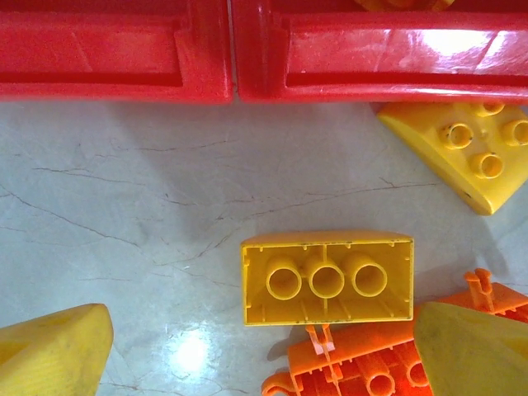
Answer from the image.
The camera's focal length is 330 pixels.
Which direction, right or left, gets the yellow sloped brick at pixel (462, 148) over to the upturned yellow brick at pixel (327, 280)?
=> Left
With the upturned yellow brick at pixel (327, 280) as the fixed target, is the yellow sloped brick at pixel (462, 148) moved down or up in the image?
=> Down
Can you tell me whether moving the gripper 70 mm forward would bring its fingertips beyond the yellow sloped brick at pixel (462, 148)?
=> Yes
